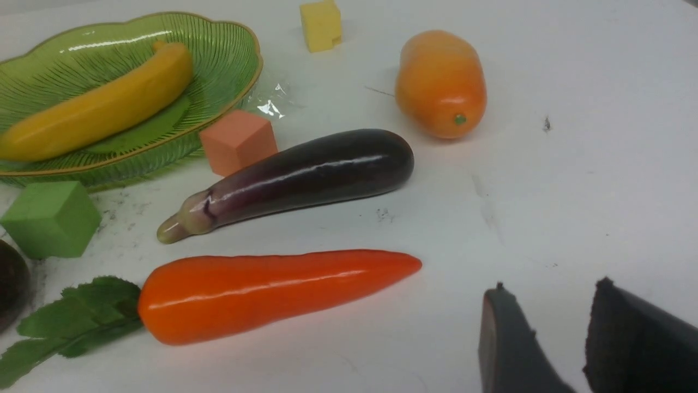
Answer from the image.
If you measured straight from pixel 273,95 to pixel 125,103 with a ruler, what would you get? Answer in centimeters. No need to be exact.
12 cm

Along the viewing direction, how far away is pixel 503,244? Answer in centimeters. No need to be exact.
30 cm

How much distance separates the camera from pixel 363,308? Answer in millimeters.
271 mm

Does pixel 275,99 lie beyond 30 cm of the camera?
Yes

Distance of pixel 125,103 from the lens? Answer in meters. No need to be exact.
0.38 m

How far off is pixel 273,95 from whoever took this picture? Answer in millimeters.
442 mm

